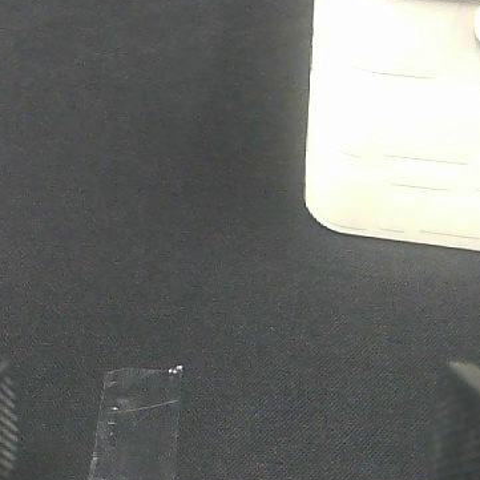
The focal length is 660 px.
> Is the white bin @ (x=463, y=115) less than 50 centimetres away from the gripper tips or not? Format: JSON
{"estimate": true}
